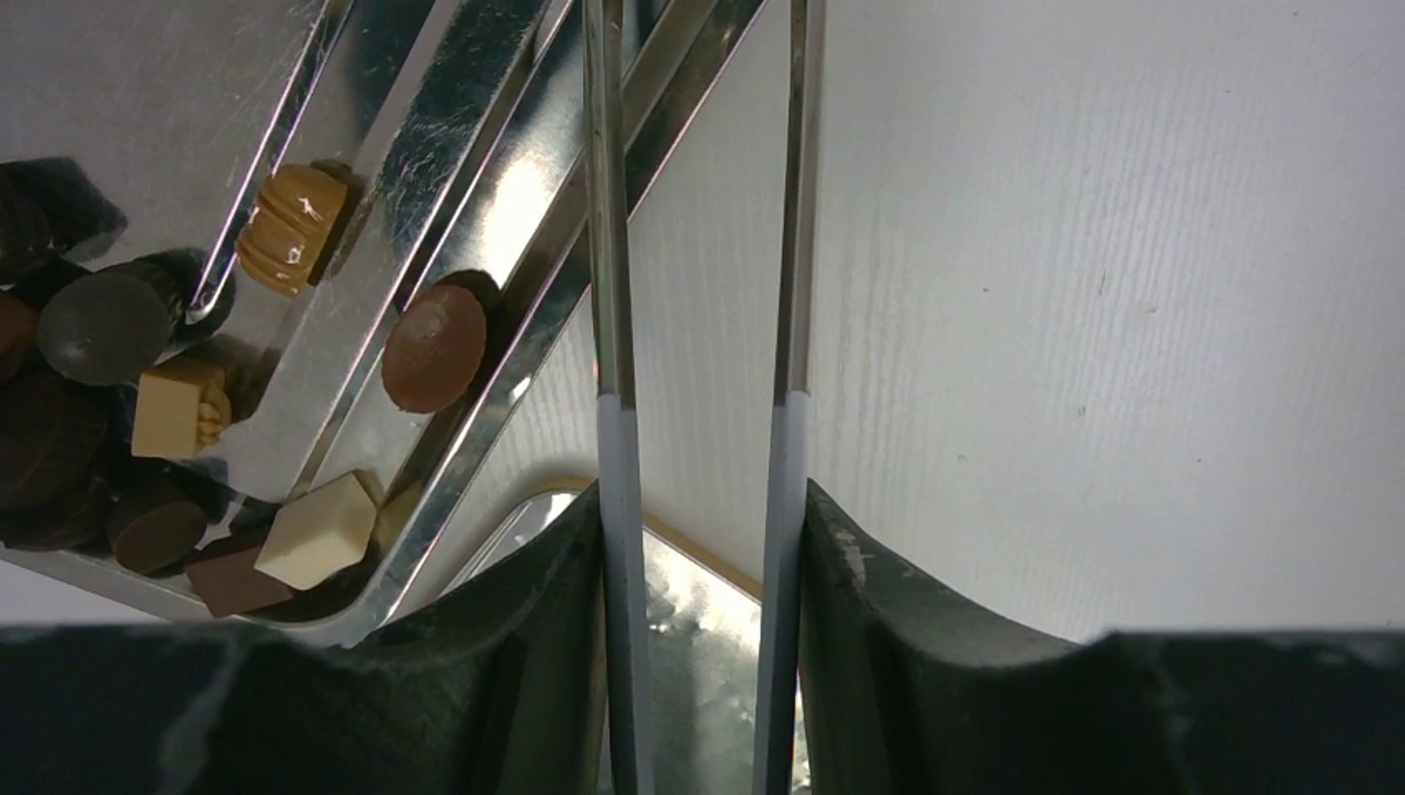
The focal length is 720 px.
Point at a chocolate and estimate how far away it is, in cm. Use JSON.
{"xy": [436, 343], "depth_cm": 18.9}
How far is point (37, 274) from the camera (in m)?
0.184
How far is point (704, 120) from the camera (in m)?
0.194
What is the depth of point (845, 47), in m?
0.191
